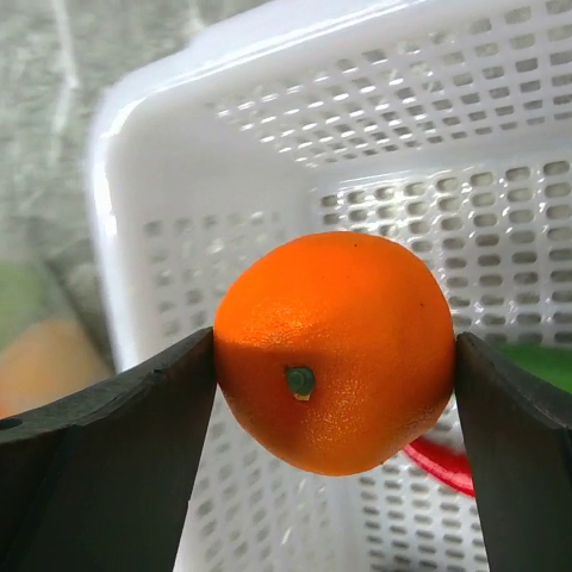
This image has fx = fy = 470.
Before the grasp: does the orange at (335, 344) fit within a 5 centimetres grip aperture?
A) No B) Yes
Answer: A
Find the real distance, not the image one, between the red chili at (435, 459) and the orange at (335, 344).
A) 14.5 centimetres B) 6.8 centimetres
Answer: A
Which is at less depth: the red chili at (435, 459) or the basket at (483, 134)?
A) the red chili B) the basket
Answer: B
